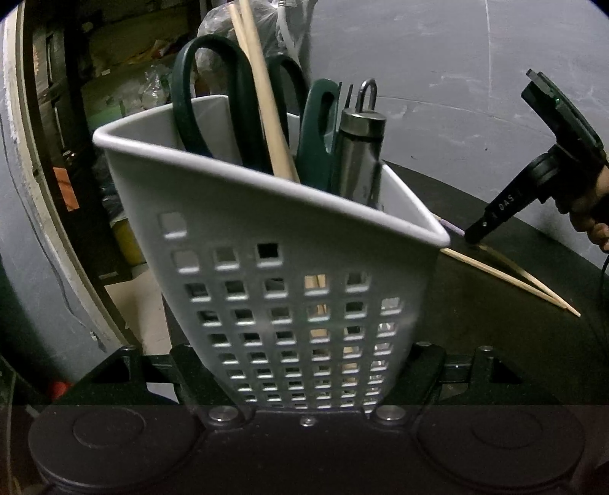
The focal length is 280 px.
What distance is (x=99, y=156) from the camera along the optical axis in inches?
53.08

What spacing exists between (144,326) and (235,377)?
139.5 cm

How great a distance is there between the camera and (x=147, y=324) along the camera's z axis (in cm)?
121.9

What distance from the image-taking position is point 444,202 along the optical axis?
0.403 meters

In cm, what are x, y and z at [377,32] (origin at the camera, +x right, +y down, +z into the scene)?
(14.2, -47.5, 43.2)

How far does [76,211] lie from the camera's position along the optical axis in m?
1.187

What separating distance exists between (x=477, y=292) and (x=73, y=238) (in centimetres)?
105.9

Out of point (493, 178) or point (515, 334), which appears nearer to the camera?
point (515, 334)

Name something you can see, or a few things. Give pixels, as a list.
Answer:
- basket [289,267]

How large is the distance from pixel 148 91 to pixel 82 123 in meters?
0.515

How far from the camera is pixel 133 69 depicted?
1.292 metres

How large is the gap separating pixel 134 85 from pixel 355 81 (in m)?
1.699

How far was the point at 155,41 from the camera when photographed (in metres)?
1.230

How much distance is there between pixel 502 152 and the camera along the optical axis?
1.130 ft

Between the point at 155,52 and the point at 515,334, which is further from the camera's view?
the point at 155,52

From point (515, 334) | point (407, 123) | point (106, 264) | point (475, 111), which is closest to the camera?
point (515, 334)

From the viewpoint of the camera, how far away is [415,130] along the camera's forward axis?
48.5cm

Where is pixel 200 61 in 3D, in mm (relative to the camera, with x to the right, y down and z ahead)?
(-266, -498, 535)
